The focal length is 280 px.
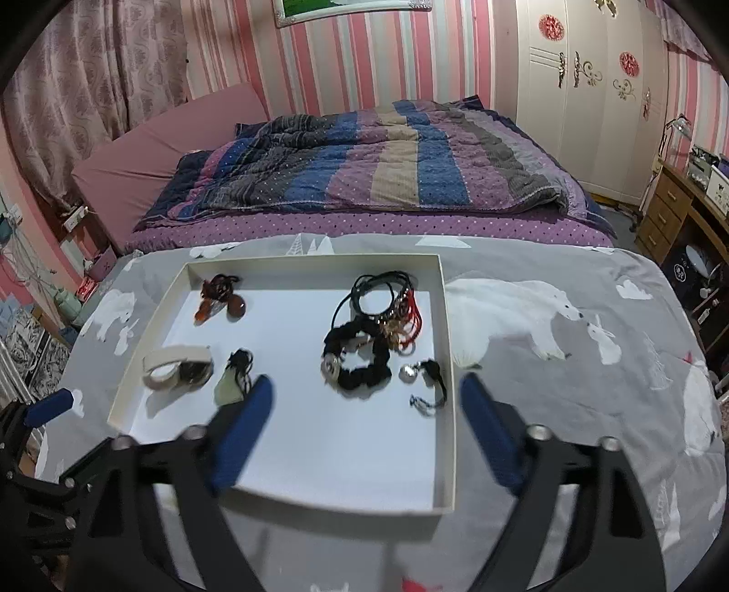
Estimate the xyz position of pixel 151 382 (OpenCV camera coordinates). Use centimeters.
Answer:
(-22.5, 8.8, 22.4)

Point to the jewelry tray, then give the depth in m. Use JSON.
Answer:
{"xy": [449, 410], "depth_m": 0.191}

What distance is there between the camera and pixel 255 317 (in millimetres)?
295

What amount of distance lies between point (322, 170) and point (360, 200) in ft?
1.071

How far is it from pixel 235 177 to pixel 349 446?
1382 millimetres

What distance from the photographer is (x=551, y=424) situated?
18.3 cm

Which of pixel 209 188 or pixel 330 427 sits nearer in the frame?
pixel 330 427

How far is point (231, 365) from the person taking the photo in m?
0.241

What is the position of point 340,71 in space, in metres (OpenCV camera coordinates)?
(-0.220, -2.039, 1.894)

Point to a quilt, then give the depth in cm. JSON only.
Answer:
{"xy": [387, 169], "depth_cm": 98.5}

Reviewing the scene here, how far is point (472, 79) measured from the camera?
176.9 centimetres

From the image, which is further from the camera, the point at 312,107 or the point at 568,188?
the point at 312,107

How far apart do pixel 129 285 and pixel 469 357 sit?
541 mm

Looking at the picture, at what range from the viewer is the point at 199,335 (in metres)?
0.284

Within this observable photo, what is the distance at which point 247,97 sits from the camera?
1.940 m

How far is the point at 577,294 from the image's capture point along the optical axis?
265 millimetres

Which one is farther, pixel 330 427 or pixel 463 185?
pixel 463 185

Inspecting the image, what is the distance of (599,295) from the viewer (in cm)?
25.8

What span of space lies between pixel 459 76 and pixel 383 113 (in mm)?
920
